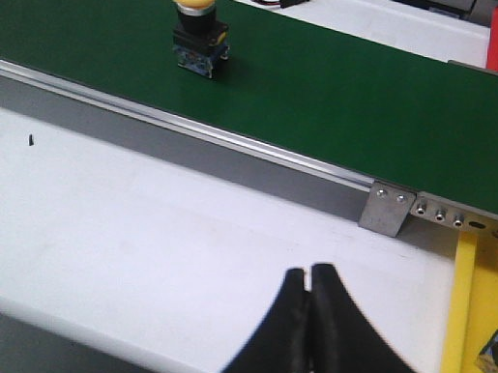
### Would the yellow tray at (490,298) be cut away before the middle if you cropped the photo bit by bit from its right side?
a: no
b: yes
b

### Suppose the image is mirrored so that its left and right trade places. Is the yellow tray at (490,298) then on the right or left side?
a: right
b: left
b

